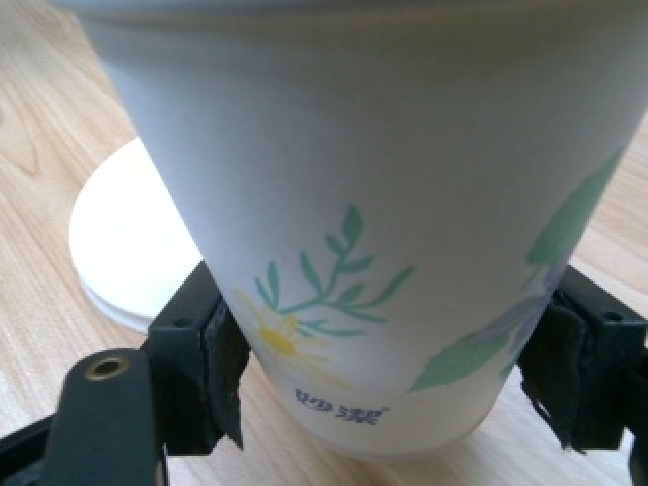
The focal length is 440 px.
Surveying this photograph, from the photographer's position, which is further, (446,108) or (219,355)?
(219,355)

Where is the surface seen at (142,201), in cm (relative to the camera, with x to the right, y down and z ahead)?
(-6.4, -1.5, 15.8)

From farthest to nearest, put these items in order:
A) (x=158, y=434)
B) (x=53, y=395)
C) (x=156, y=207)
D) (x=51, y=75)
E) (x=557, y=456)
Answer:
(x=51, y=75), (x=156, y=207), (x=53, y=395), (x=557, y=456), (x=158, y=434)

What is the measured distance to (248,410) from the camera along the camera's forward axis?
0.123 metres

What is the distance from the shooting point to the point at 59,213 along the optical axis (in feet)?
0.572

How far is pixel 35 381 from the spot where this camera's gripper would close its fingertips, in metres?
0.107

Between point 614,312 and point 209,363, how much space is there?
6.6cm

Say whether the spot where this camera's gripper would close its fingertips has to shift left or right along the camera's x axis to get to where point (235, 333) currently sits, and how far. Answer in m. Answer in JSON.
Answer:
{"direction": "left", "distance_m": 0.029}

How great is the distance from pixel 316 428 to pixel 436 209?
0.058 m

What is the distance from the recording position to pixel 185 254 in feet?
0.468

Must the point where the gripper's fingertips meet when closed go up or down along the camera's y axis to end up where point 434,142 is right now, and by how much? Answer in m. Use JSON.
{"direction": "up", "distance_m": 0.017}

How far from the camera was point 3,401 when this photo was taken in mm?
131

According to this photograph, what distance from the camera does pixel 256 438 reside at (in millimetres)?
118

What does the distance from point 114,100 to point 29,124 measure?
0.040m

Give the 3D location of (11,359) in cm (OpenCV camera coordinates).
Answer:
(-9.7, 3.6, 13.9)

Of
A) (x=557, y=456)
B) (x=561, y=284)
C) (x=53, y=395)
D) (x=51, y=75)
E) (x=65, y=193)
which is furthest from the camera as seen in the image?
(x=51, y=75)

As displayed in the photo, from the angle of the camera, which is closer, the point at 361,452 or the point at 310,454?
the point at 361,452

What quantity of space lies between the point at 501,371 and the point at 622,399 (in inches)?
0.77

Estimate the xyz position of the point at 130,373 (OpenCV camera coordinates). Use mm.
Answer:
(-28, 19, 63)

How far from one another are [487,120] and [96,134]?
208mm

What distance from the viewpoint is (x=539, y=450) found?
0.109m

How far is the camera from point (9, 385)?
13.4 cm

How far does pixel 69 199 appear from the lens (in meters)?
0.178

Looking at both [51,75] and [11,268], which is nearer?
[11,268]

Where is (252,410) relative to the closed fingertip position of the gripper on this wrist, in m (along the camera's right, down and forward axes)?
(-0.033, 0.038, 0.010)

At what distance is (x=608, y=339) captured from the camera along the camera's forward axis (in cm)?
6.6

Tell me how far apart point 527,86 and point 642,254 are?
14.2cm
